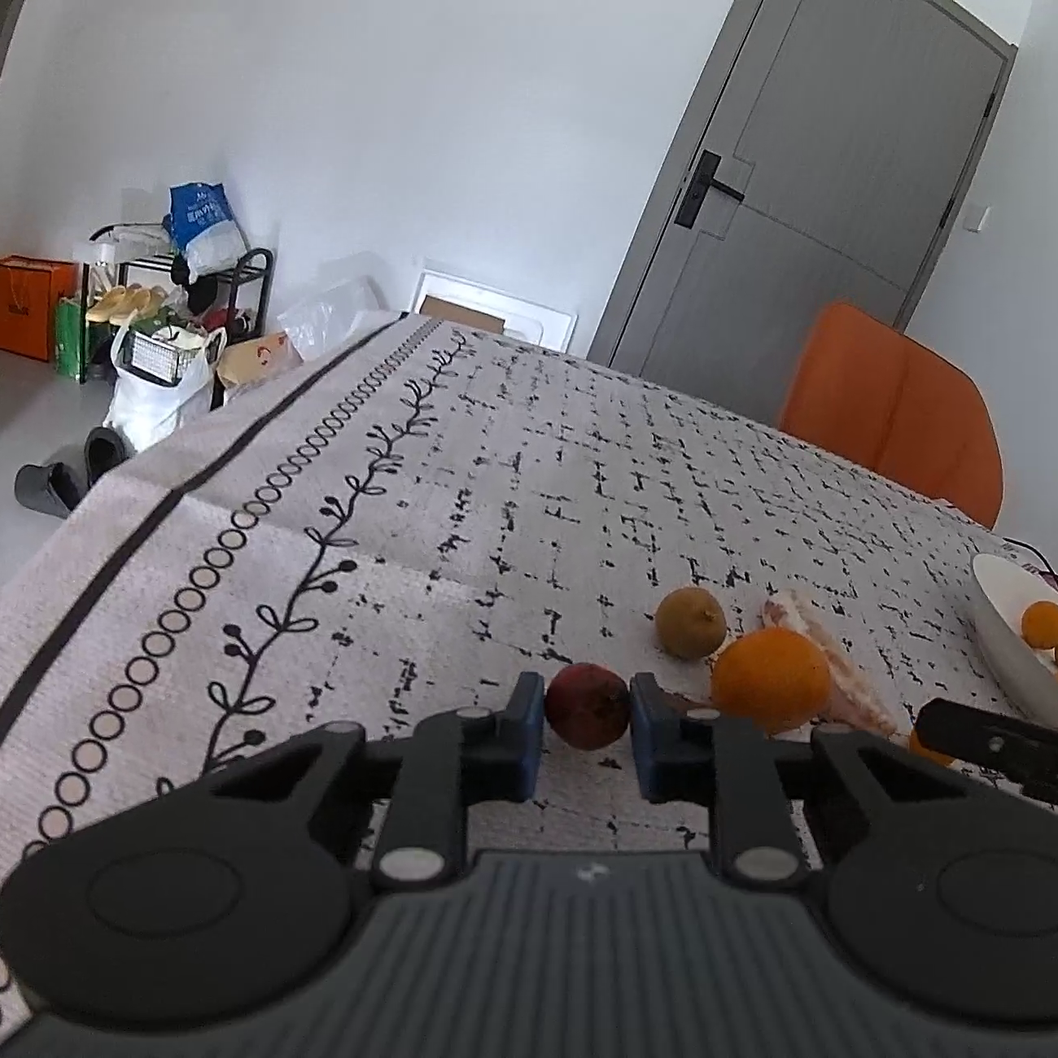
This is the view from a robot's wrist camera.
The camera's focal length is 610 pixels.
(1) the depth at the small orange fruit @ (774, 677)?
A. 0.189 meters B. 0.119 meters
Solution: A.
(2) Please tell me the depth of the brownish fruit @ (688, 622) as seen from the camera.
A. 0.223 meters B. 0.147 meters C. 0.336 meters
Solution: A.
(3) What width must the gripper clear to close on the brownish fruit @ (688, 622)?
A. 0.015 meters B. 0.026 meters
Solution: B.
